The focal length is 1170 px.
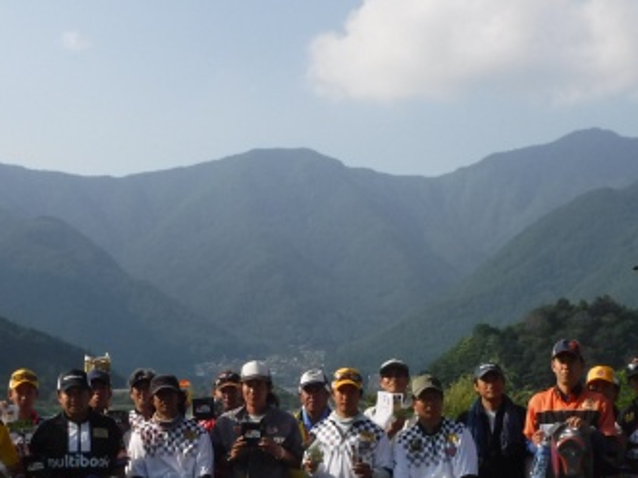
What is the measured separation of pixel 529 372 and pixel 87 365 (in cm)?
5164

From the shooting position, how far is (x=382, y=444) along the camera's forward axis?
27.1ft

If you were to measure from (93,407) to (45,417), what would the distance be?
0.51 meters

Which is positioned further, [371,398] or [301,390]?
[371,398]

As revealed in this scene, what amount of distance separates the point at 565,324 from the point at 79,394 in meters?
59.6

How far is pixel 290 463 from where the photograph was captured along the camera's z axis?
328 inches

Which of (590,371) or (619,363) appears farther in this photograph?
(619,363)

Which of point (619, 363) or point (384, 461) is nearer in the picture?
point (384, 461)

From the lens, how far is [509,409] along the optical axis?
8544mm

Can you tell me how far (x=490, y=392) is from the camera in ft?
28.0

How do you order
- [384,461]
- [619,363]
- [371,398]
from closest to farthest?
[384,461] < [371,398] < [619,363]

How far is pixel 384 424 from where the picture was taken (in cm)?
840

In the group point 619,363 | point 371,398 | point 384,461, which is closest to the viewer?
point 384,461

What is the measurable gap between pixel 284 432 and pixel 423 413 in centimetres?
102

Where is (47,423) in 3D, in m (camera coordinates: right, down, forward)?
(-2.01, 1.36, 8.46)

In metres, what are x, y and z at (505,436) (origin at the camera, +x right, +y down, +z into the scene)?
(1.35, 1.44, 8.48)

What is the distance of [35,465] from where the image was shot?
8.42 meters

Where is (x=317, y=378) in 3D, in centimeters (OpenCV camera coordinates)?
(-2, 111, 915)

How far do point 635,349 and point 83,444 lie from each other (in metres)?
56.2

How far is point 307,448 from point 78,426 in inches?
67.6

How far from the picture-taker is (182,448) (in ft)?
27.5

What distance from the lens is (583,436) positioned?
808cm

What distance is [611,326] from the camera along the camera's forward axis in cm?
6472
